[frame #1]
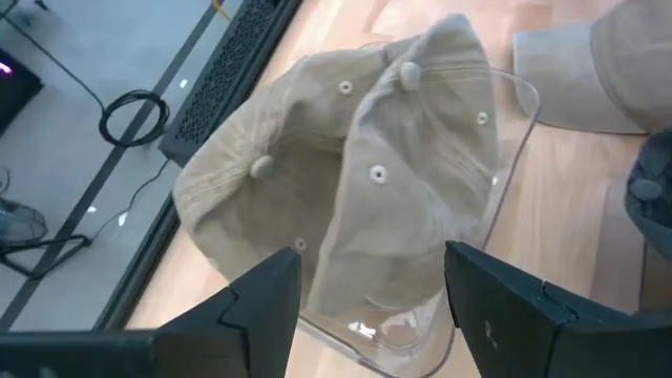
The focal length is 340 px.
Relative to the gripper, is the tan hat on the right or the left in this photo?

right

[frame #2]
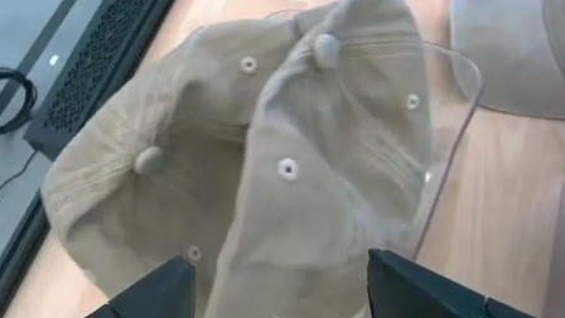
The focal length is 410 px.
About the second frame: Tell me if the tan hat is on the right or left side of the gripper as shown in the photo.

right

